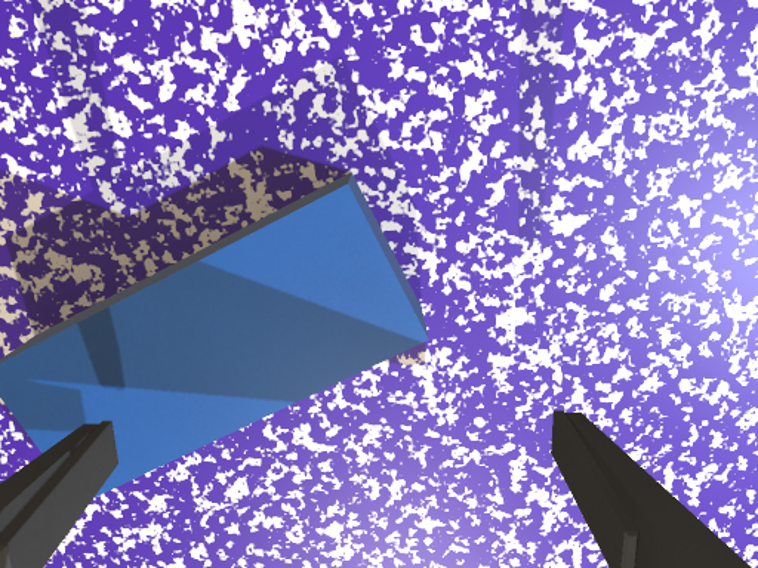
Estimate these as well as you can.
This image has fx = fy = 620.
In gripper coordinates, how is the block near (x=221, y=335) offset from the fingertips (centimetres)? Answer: 2.3 centimetres to the left, 1.8 centimetres up and 0.9 centimetres forward
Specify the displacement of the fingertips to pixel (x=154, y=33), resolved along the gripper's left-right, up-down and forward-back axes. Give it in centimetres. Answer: 3.8 centimetres to the left, 7.9 centimetres up and 3.0 centimetres forward
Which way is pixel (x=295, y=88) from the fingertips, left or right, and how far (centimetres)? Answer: 0.9 centimetres to the left
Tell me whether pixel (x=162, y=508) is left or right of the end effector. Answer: left
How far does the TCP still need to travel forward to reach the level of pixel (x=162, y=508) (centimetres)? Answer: 3.1 centimetres
